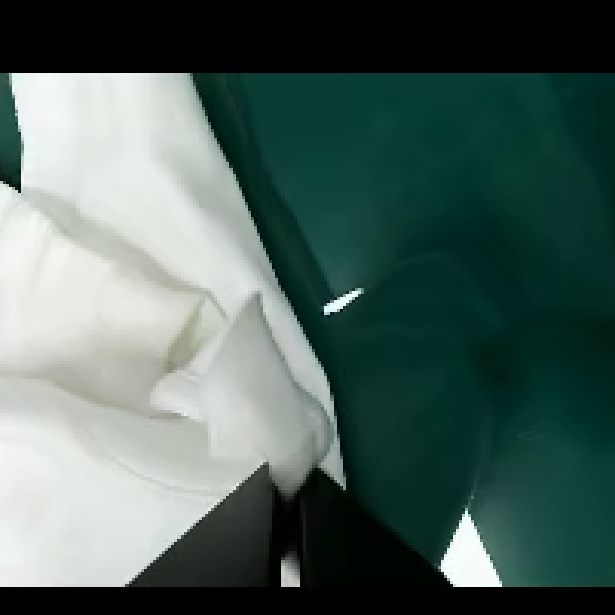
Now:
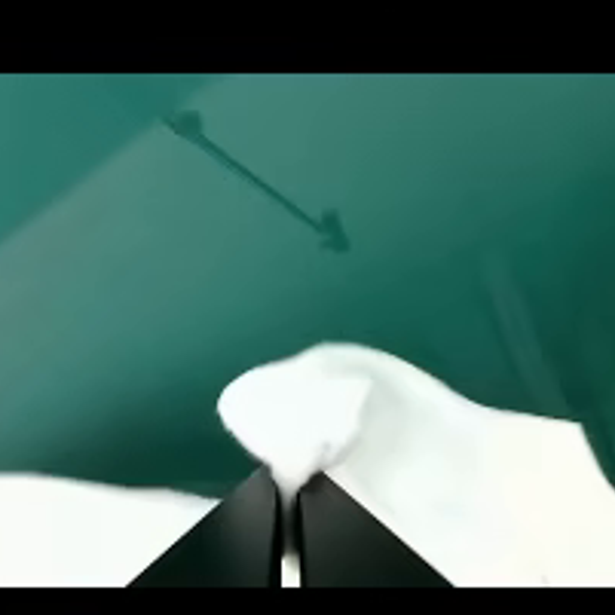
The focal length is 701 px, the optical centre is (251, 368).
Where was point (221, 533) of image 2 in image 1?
on the gripper
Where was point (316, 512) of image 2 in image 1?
on the gripper
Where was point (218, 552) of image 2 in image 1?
on the gripper
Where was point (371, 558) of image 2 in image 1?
on the gripper
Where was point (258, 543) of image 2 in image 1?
on the gripper
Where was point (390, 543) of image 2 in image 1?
on the gripper
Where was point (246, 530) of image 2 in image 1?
on the gripper
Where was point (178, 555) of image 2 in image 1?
on the gripper
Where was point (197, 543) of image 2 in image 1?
on the gripper
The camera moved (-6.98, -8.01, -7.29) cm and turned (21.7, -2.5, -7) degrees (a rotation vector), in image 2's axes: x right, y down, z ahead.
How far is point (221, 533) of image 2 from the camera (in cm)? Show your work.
In image 1: it moves with the camera, so can't triangulate
Estimated depth ≈ 12.3 cm
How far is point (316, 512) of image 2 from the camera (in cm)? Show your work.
In image 1: it moves with the camera, so can't triangulate
Estimated depth ≈ 13.3 cm
